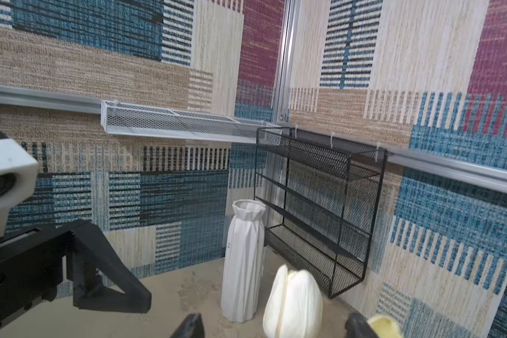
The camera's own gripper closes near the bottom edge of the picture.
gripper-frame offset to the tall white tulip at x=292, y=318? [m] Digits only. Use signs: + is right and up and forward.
[+0.012, -0.050, +0.043]
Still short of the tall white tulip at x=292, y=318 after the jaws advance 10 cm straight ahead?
Nope
